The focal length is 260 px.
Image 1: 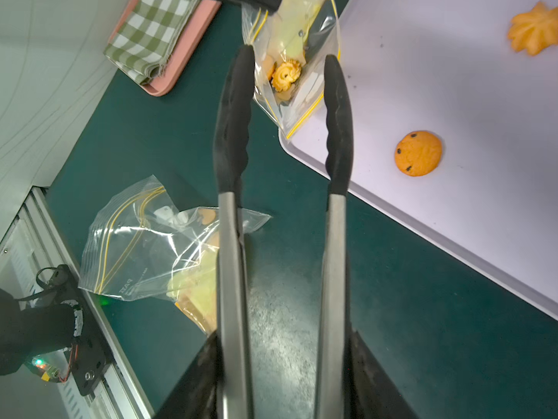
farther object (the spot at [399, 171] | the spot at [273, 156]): the spot at [273, 156]
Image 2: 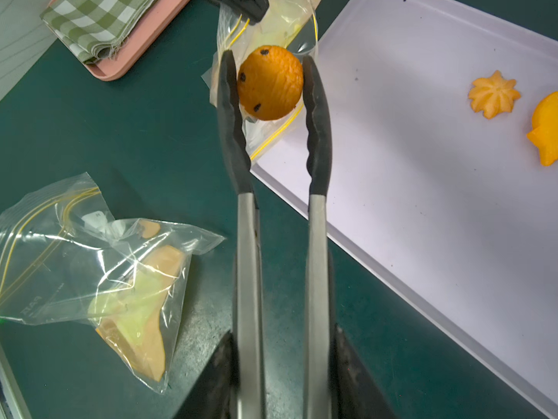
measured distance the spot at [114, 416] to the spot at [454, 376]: 330 millimeters
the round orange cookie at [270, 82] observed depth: 118 millimeters
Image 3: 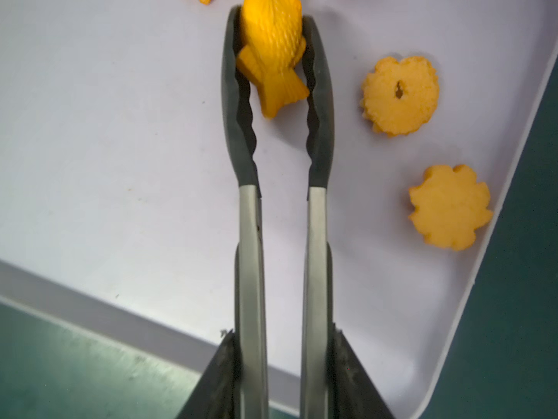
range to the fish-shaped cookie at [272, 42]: 112 millimeters
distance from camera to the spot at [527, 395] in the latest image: 159 millimeters
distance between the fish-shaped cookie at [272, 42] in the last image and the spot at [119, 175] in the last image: 110 millimeters
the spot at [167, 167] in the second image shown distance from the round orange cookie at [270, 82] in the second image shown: 251 millimeters
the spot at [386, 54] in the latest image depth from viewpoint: 147 millimeters
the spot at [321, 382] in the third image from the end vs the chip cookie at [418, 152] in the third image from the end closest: the spot at [321, 382] in the third image from the end
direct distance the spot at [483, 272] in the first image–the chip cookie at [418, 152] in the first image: 112 millimeters
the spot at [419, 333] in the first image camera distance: 237 millimeters
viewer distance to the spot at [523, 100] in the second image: 250 millimeters
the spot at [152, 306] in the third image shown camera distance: 156 millimeters
